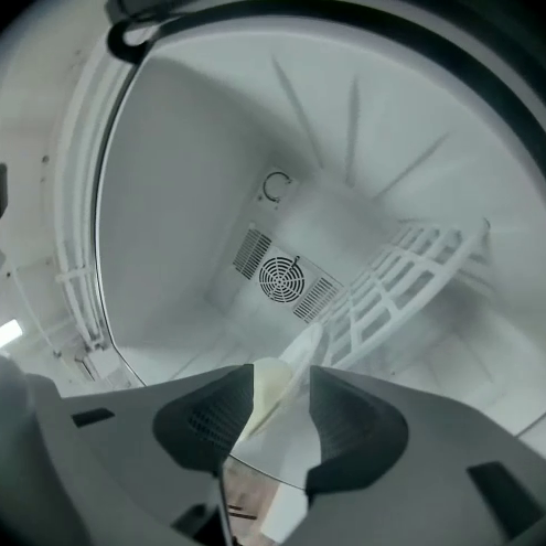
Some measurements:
| gripper opening for the fan grille | 3.1 inches. |
